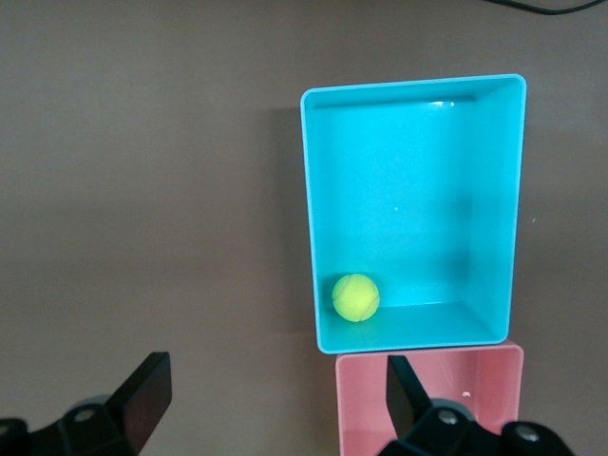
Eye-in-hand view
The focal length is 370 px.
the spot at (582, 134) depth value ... 19.3 in
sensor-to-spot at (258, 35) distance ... 18.4 in
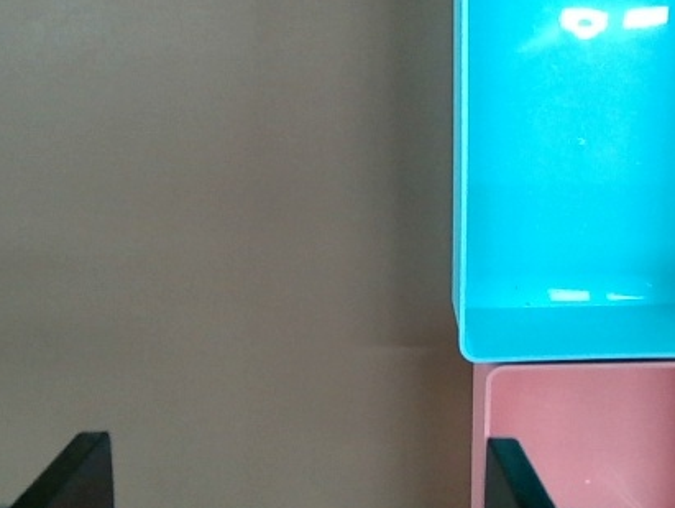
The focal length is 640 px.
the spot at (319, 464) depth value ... 24.6 in
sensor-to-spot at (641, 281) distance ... 22.6 in
